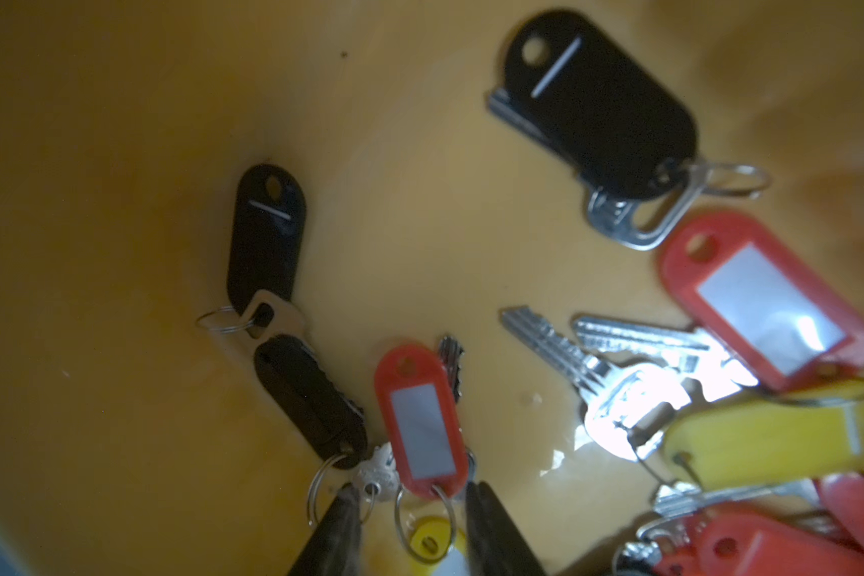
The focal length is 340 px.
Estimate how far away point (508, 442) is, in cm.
10.4
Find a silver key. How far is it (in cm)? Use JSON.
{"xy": [693, 354], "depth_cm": 8.8}
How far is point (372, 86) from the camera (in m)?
0.09
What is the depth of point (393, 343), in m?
0.10
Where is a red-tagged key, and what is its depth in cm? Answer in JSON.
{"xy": [414, 393], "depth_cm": 10.1}
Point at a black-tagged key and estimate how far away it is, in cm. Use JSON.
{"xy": [327, 417], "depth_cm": 10.7}
